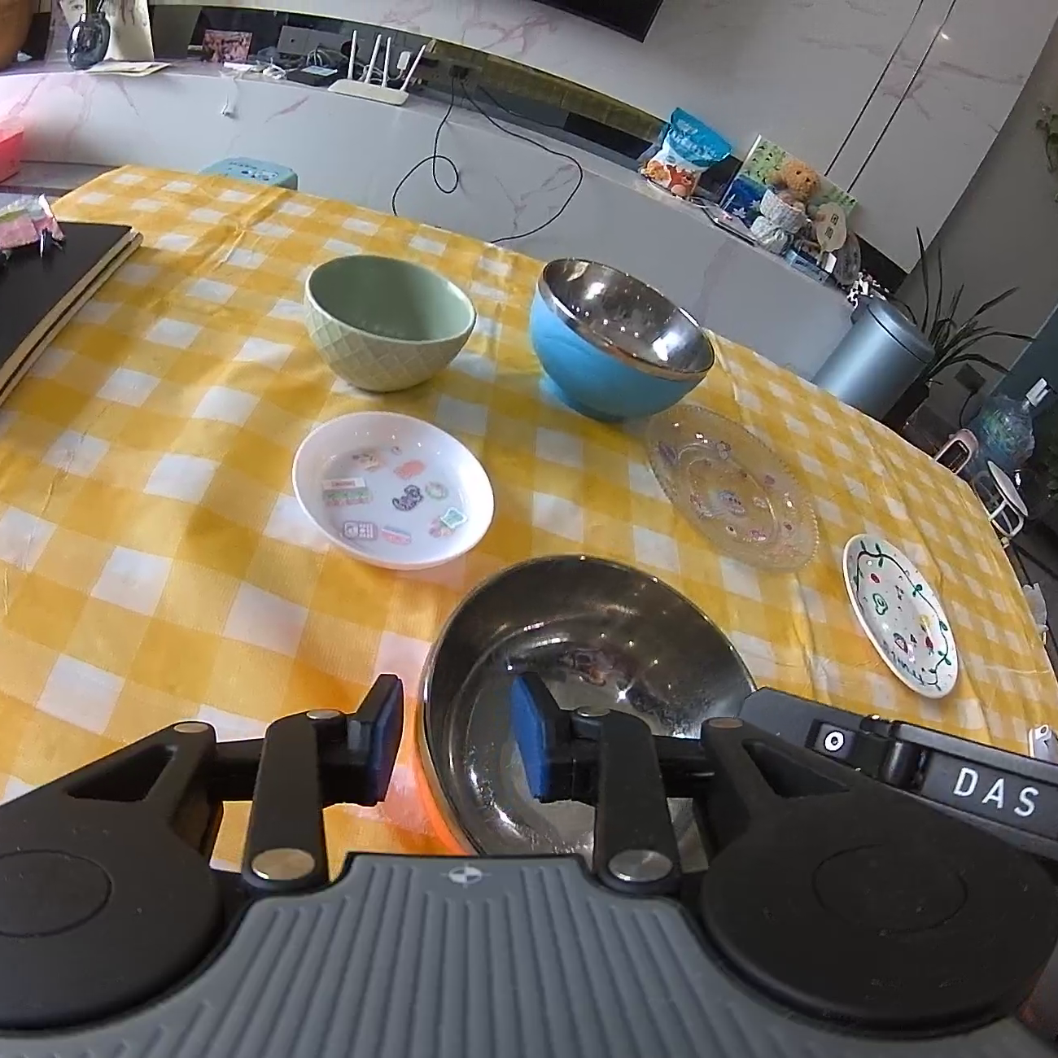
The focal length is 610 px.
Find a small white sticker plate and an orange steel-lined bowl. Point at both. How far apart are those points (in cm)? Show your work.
Small white sticker plate: pixel (392, 499), depth: about 29.4 cm
Orange steel-lined bowl: pixel (583, 652), depth: about 20.5 cm
Difference in the image plane: about 9.6 cm
Depth difference = 29.4 - 20.5 = 8.9 cm
Total distance = sqrt(difference in the image plane^2 + depth difference^2) = sqrt(9.6^2 + 8.9^2) = 13.1 cm
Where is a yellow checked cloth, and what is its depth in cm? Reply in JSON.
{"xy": [95, 522], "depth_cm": 23.5}
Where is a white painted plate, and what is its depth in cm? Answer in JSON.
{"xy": [901, 615], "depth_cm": 37.8}
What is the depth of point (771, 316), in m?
1.506
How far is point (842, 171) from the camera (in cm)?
130.9
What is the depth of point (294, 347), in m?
0.345
